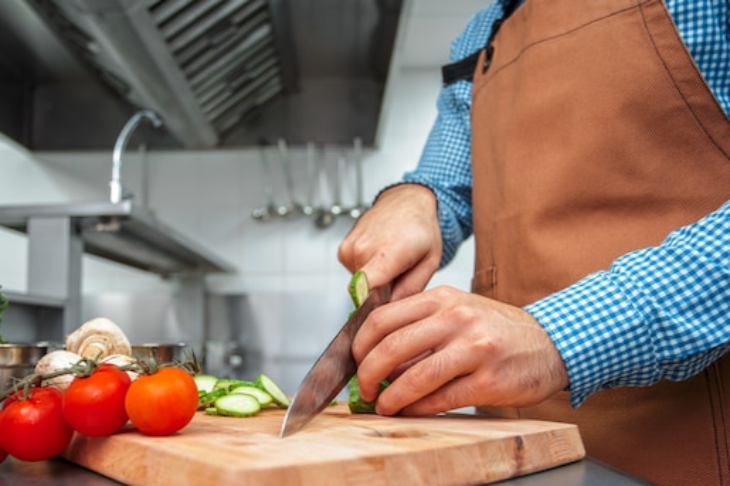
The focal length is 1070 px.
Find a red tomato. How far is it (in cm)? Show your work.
Location: (34, 425)
Endpoints: (9, 454), (60, 391)
Size in the image = sqrt((60 - 9)^2 + (454 - 391)^2) = 81 px
True size: about 6.5 cm
Depth = focal length * true size / size in the image = 1070 * 6.5 / 81 = 85.9 cm
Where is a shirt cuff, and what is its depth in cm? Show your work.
Location: (598, 336)
Endpoints: (562, 291), (637, 384)
Size in the image = sqrt((637 - 562)^2 + (384 - 291)^2) = 119 px
True size: about 10.7 cm
Depth = focal length * true size / size in the image = 1070 * 10.7 / 119 = 96.2 cm
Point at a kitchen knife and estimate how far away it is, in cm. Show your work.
Location: (330, 369)
Endpoints: (281, 437), (384, 285)
Size in the image = sqrt((384 - 281)^2 + (437 - 285)^2) = 184 px
True size: about 17.5 cm
Depth = focal length * true size / size in the image = 1070 * 17.5 / 184 = 101.8 cm
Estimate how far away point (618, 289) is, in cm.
95.5
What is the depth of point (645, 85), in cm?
109.6
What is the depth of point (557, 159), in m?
1.174
